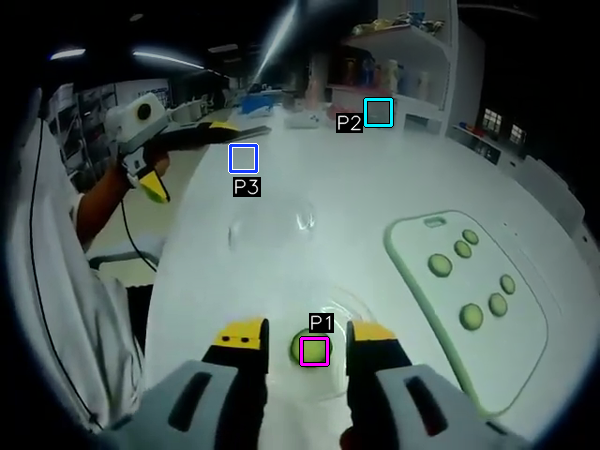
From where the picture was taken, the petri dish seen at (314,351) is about 0.127 m away.
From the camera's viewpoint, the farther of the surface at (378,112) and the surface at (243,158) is the surface at (378,112).
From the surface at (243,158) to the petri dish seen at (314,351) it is 0.417 m.
